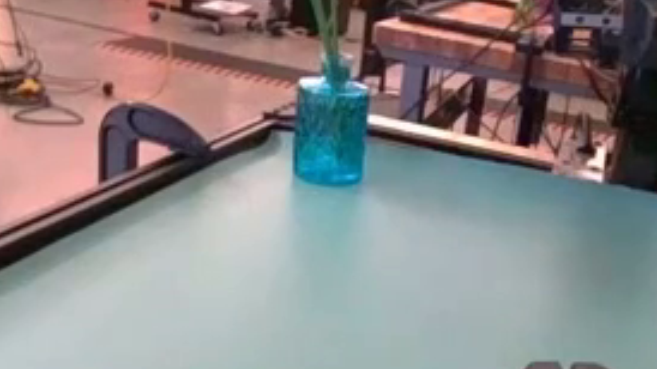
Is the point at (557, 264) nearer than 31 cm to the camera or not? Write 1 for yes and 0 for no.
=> 0
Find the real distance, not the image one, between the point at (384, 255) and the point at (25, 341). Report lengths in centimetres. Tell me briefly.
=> The point at (384, 255) and the point at (25, 341) are 23 cm apart.
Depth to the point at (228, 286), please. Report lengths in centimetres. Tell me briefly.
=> The point at (228, 286) sits 50 cm from the camera.
